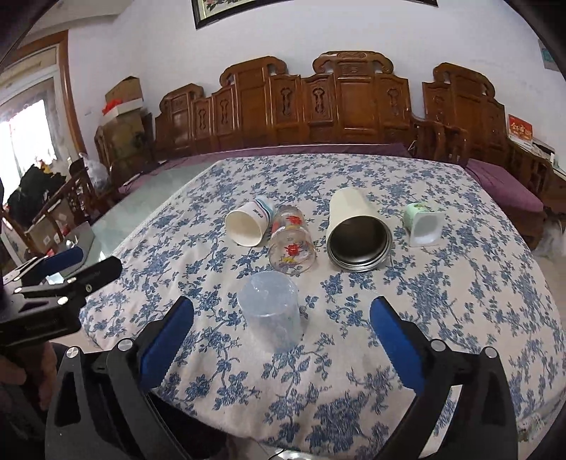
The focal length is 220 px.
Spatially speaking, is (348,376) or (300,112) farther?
(300,112)

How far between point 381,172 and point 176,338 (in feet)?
2.087

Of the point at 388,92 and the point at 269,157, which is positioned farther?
the point at 388,92

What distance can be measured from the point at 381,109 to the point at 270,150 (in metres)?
0.765

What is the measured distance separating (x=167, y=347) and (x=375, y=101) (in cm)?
147.6

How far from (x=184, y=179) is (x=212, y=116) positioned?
3.269 ft

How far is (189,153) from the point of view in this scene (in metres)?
1.637

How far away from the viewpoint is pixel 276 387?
0.187 metres

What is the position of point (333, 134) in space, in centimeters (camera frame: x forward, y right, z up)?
(124.2, 33.0, 65.7)

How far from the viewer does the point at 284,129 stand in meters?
1.328

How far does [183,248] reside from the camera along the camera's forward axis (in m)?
0.404

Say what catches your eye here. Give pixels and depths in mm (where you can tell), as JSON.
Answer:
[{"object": "clear bluish plastic cup", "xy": [271, 313]}, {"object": "white paper cup", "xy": [248, 226], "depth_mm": 364}, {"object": "small green cup", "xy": [423, 225], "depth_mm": 297}]

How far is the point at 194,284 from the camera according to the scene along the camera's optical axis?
323mm

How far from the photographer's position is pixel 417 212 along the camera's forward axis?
29.6 centimetres

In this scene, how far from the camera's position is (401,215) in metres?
0.389

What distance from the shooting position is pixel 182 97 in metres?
1.425

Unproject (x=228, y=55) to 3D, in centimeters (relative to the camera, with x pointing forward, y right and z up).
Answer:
(116.9, -39.7, 137.1)

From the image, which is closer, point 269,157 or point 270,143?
point 269,157
